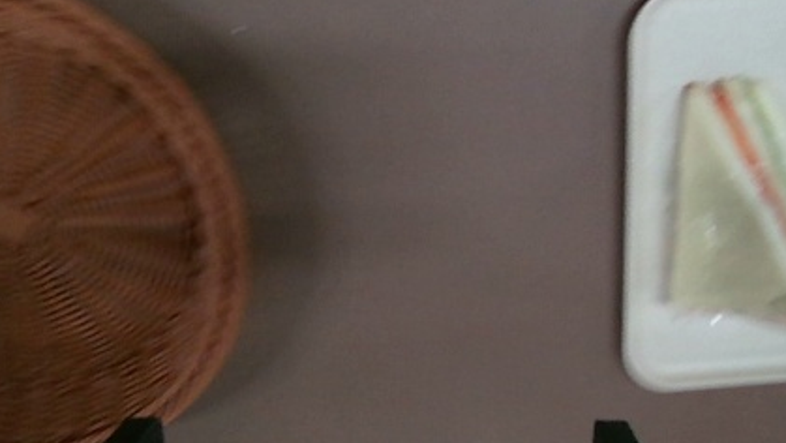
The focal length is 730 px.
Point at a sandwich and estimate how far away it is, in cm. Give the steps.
Location: (753, 254)
Endpoints: (761, 83), (761, 318)
Span in the image = 318 − 83 = 235 px
Physical span ≈ 15.7 cm
Depth = focal length × physical span ÷ span in the image = 730 × 15.7 ÷ 235 = 48.8 cm
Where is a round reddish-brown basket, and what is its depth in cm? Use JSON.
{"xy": [40, 214], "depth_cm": 43.2}
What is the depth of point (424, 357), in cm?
48.6
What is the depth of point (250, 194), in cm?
44.6
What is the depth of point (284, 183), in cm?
44.5
